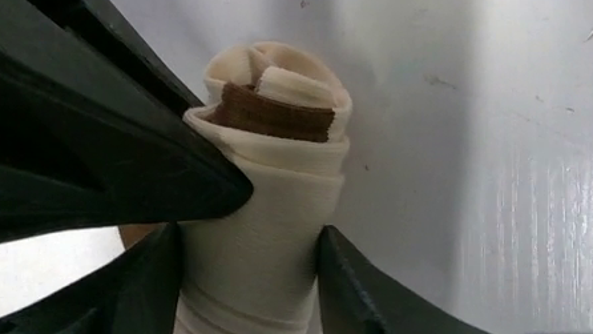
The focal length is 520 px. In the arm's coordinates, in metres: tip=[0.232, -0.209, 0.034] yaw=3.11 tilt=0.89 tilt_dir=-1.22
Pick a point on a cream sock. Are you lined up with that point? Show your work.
Cream sock: pixel (247, 296)
Spot straight below the gripper: (250, 234)
Offset right in the image ≈ 0.006 m
Offset up in the image ≈ -0.013 m
Image right, in the arm's axes = (cos(yaw), sin(yaw)) = (cos(3.11), sin(3.11)) = (-1.000, 0.032)
Image up, in the arm's axes = (-sin(yaw), cos(yaw)) = (-0.032, -1.000)
Move = offset right × image right + offset up × image up = 0.006 × (-1.000, 0.032) + (-0.013) × (-0.032, -1.000) = (-0.006, 0.013) m
Target = tip + move = (0.232, -0.209) + (-0.006, 0.013) = (0.226, -0.196) m
Distance to move = √((-0.006)² + 0.013²) = 0.014 m
Lined up (within 0.02 m)? 0.014 < 0.02, so yes
